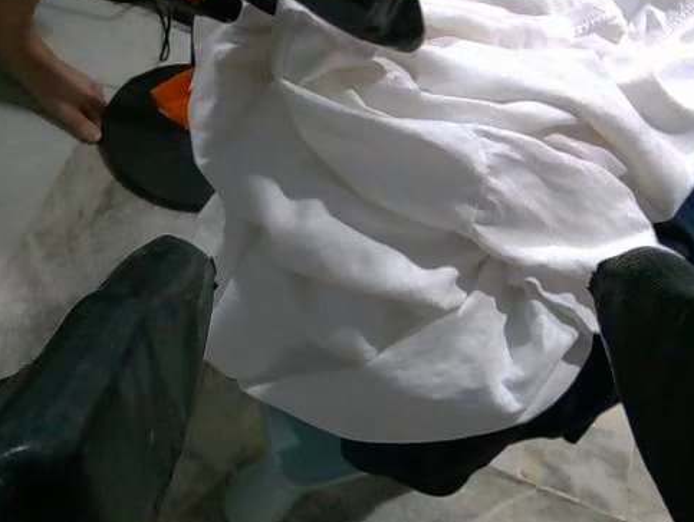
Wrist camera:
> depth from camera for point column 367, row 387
25.8 cm.
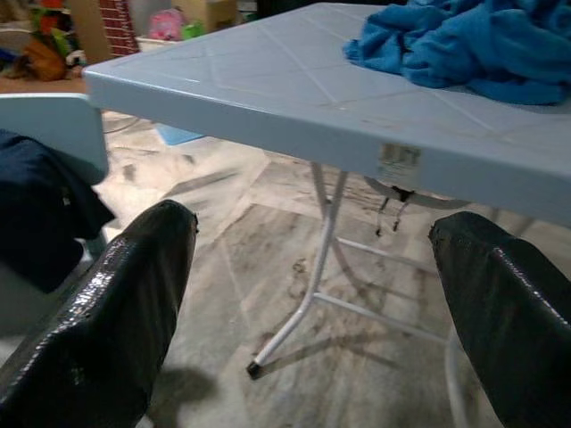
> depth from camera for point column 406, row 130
30.5 cm.
